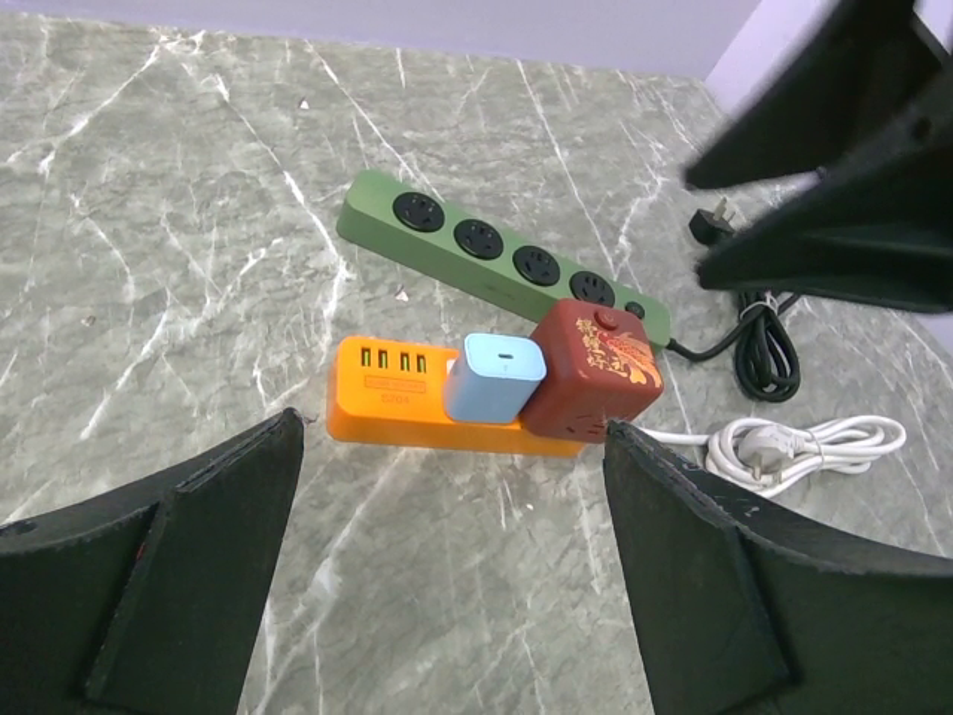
Question: If the picture were mirrored top-to-bottom, would the green power strip then sit nearer the top edge than the red adapter?
Answer: no

Question: If the green power strip were removed, would the number of items to the right of the gripper, from the camera's view, go down?
Answer: no

Question: If I want a cropped picture showing the red adapter without the green power strip, should I cut from the left or right side?
Answer: left

Question: Turn the image upside down: which of the red adapter or the green power strip would now appear higher?
Answer: the red adapter

